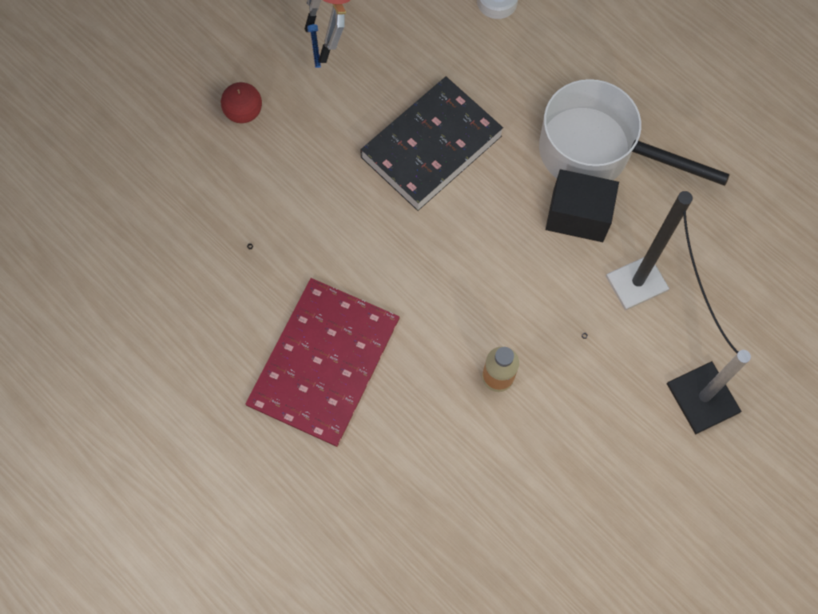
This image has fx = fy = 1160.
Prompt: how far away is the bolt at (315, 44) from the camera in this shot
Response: 2.08 m

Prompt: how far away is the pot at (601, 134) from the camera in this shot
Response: 2.12 m

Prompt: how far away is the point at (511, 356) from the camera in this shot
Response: 1.85 m

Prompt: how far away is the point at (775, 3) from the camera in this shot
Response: 2.22 m

